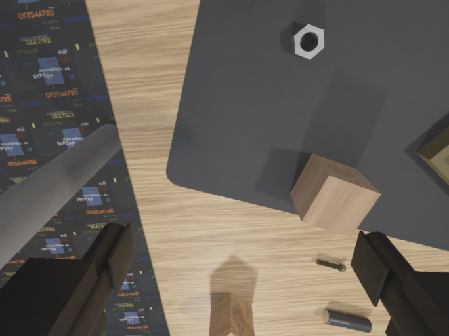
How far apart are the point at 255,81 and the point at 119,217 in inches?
37.48

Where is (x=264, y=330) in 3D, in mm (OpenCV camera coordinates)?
(47, 191, 326)

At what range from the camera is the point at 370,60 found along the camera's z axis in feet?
0.659

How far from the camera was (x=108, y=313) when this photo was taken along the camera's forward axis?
1.245m

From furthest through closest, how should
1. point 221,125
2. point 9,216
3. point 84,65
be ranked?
point 84,65, point 9,216, point 221,125

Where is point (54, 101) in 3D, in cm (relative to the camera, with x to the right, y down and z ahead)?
(-52.7, -20.7, 84.6)

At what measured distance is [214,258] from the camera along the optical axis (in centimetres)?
28.1

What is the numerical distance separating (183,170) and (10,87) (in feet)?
2.917

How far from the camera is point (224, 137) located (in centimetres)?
22.6

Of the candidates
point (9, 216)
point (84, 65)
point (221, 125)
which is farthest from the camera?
point (84, 65)

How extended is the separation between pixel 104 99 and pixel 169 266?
71.1 centimetres

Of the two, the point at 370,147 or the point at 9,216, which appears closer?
the point at 370,147

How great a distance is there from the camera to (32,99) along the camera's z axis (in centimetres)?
84.5

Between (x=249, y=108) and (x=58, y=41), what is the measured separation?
80.7 cm

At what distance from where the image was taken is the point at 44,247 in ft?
3.575

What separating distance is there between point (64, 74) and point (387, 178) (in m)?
0.888

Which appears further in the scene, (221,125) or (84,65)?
(84,65)

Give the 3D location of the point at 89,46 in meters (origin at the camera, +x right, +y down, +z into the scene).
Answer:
(-0.384, -0.346, 0.780)

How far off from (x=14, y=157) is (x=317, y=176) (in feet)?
3.494

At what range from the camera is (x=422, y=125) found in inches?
8.68

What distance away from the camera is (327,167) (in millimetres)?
210

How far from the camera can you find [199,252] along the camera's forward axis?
27.8cm
